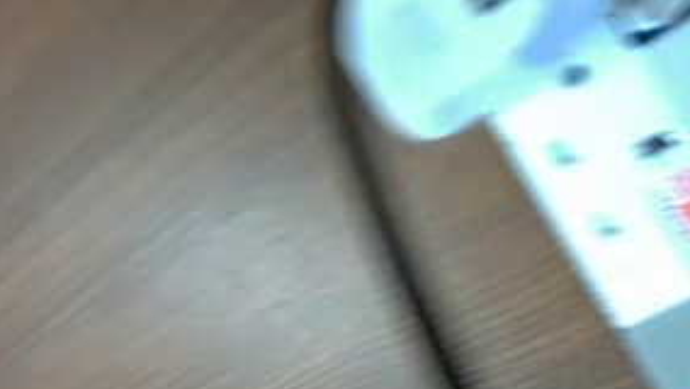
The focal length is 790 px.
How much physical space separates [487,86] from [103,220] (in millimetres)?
202

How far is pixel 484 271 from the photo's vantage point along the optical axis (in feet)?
0.835

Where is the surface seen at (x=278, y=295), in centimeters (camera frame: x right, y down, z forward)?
(-2.4, 3.7, 29.8)

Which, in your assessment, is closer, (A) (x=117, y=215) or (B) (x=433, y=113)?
(B) (x=433, y=113)

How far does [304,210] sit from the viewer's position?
0.285 m

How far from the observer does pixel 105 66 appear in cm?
31.9

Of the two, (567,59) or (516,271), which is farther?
(516,271)

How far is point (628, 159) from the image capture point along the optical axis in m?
0.200

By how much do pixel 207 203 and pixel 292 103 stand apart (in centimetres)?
5.6

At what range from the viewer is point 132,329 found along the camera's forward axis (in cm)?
34.0

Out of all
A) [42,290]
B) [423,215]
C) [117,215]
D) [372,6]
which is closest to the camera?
[372,6]

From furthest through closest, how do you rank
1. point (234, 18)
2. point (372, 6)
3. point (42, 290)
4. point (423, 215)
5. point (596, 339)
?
point (42, 290) > point (234, 18) > point (423, 215) > point (596, 339) > point (372, 6)

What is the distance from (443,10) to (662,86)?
0.060m

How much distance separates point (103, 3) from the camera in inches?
12.33

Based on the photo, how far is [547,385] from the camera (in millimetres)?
251

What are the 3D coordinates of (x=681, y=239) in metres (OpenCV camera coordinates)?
(0.087, 0.012, 0.197)

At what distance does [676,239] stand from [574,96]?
4.6 cm

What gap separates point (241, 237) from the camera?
30.2cm

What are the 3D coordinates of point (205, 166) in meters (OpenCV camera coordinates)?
(-0.052, -0.011, 0.304)

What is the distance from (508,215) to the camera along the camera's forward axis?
24.6 cm

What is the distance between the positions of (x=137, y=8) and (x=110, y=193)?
77 mm

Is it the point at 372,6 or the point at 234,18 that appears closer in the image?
the point at 372,6

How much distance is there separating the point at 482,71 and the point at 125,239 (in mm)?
195
